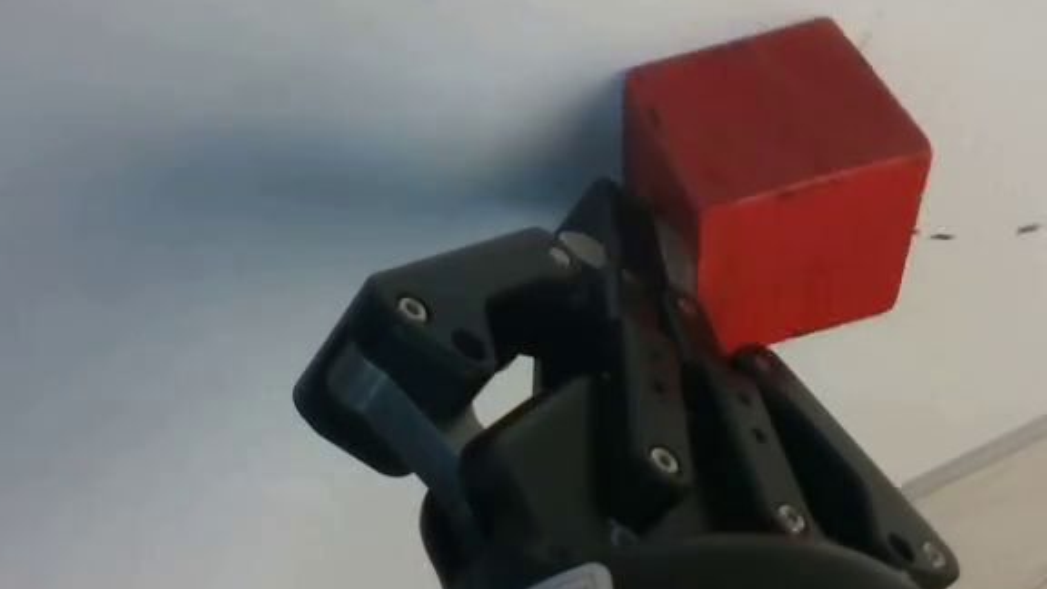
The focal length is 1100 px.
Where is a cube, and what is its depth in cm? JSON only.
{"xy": [777, 171], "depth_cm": 22.1}
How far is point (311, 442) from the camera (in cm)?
33.9
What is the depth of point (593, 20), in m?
0.246
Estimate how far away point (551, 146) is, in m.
0.271
